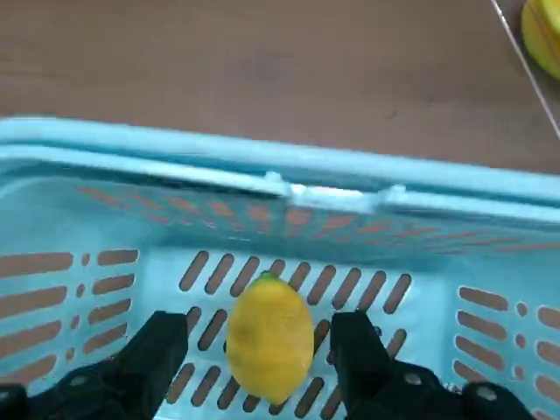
Rotating the picture 90 degrees counterclockwise, which would sit farther left, the ribbed yellow-green fruit at <535, 34> or the yellow fruit at <269, 350>? The ribbed yellow-green fruit.
To bring the ribbed yellow-green fruit at <535, 34> into the middle of the view after focusing on the yellow fruit at <269, 350>, should I tell the operator to pan right or left? Right.
After a horizontal flip of the image, would the ribbed yellow-green fruit at <535, 34> sit on the right side of the yellow fruit at <269, 350>? No.
